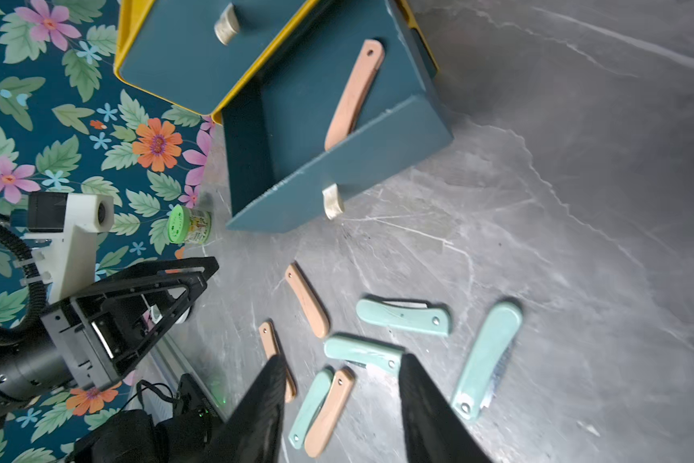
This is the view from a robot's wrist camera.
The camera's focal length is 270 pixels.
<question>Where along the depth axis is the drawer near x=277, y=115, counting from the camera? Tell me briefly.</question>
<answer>Maybe 30.8 centimeters.</answer>
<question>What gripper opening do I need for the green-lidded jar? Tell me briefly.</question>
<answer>Around 8.1 centimeters, I'd say.</answer>
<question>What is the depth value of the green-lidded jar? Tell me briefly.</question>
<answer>Its depth is about 49.8 centimeters.</answer>
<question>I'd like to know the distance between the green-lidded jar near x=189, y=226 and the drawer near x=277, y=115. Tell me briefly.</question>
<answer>~30.4 centimeters</answer>
